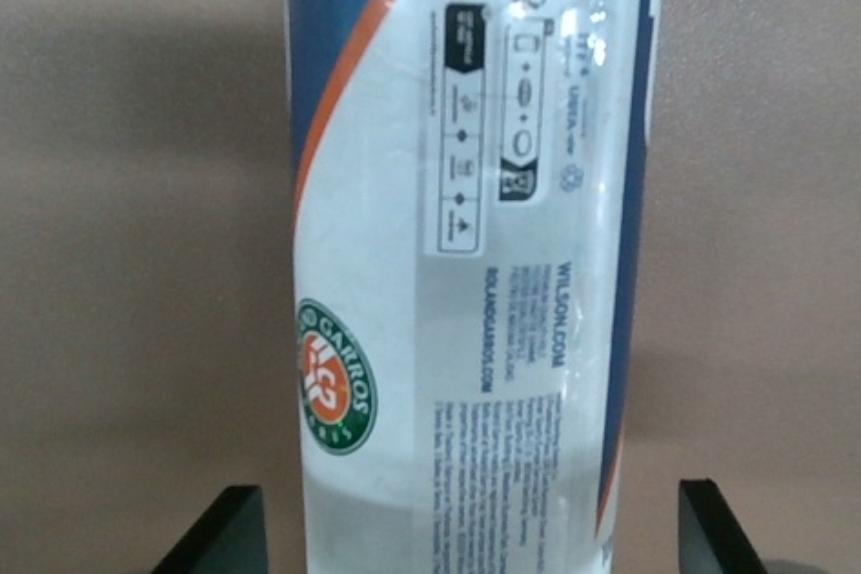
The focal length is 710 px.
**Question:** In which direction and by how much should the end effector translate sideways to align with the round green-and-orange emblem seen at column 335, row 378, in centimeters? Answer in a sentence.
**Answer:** The lateral move that lines the hand up with the round green-and-orange emblem seen at column 335, row 378 is 2.2 centimeters to the left.

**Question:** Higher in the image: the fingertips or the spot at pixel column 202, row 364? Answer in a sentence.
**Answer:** In the image, the spot at pixel column 202, row 364 appears higher than the fingertips.

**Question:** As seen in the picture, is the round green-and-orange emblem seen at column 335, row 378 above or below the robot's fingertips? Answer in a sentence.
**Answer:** In the picture, the round green-and-orange emblem seen at column 335, row 378 is above the robot's fingertips.

